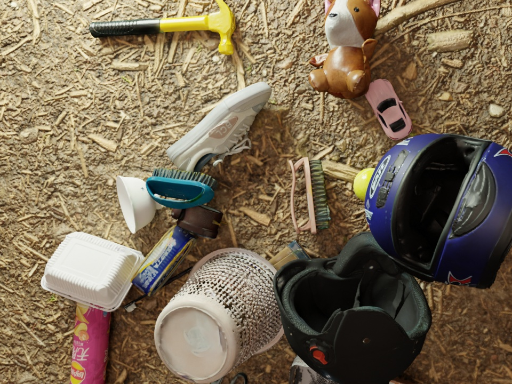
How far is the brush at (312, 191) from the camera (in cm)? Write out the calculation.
Edge pixels: (302, 157), (314, 233)
True size across the line of sight: about 14.8 cm
Size in pixels = sqrt((314 - 302)^2 + (233 - 157)^2) = 77 px
Focal length: about 490 px
Depth = focal length * true size / size in pixels = 490 * 14.8 / 77 = 94.2 cm
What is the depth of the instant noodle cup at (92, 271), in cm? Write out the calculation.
Edge pixels: (49, 258), (131, 287)
True size across the line of sight: about 17.3 cm
Size in pixels = sqrt((131 - 49)^2 + (287 - 258)^2) = 87 px
Depth = focal length * true size / size in pixels = 490 * 17.3 / 87 = 97.4 cm
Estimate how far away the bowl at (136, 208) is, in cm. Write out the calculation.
Edge pixels: (117, 176), (149, 222)
True size across the line of sight: about 11.3 cm
Size in pixels = sqrt((149 - 117)^2 + (222 - 176)^2) = 56 px
Depth = focal length * true size / size in pixels = 490 * 11.3 / 56 = 98.9 cm
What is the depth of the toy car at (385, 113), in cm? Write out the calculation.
Edge pixels: (373, 81), (404, 138)
True size across the line of sight: about 12.2 cm
Size in pixels = sqrt((404 - 373)^2 + (138 - 81)^2) = 65 px
Depth = focal length * true size / size in pixels = 490 * 12.2 / 65 = 92.0 cm
